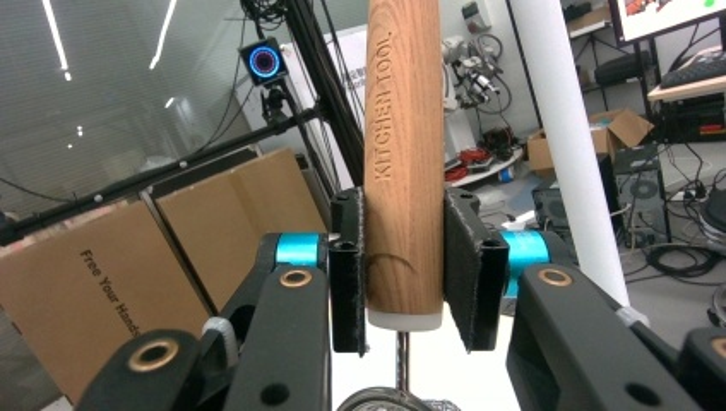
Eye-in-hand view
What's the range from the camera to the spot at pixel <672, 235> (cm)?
138.3
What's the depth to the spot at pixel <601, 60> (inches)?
93.8
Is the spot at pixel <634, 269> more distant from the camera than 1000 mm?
Yep
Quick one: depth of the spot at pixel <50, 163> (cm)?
205.6
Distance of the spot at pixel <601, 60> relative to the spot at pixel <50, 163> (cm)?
337.2
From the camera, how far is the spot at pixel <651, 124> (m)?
2.092
